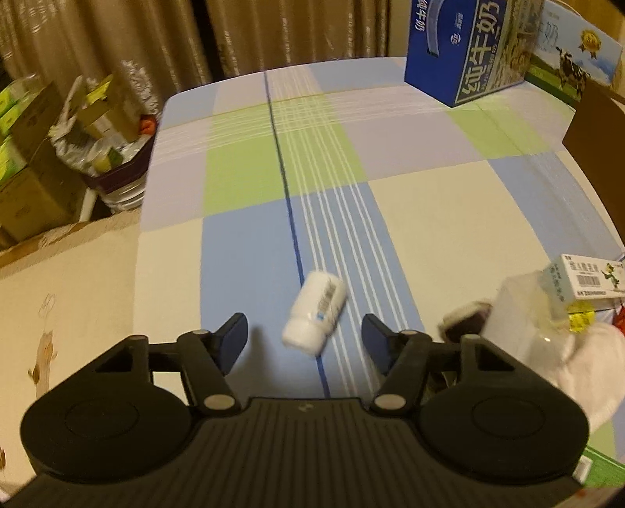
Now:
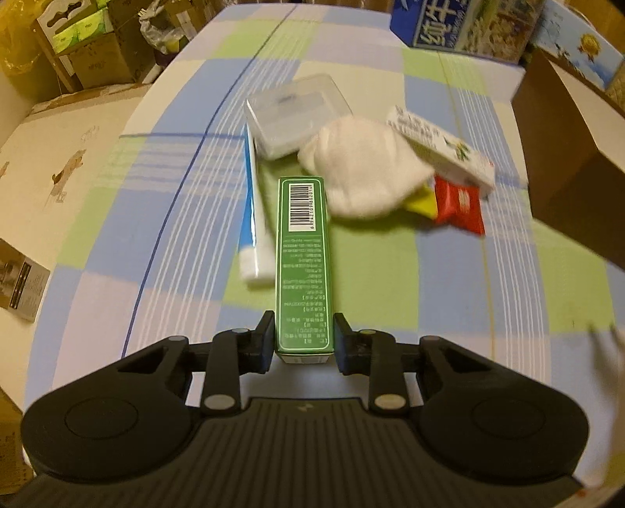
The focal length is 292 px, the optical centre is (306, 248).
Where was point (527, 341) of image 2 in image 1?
out of view
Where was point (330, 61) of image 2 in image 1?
[402, 169]
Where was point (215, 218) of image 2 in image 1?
out of view
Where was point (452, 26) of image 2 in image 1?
[487, 66]
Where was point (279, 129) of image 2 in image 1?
hidden
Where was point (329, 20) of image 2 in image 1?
[331, 88]
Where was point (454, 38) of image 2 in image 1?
[486, 79]
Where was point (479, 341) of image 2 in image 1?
out of view
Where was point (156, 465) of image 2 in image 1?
on the gripper
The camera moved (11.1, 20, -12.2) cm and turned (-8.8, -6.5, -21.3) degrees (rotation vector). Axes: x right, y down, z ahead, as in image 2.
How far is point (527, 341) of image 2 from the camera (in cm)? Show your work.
In image 1: out of view, so can't triangulate
Depth: about 19.3 cm
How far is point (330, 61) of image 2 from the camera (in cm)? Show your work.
In image 1: (402, 169)
Lens distortion: too large to triangulate
Depth: about 35.5 cm
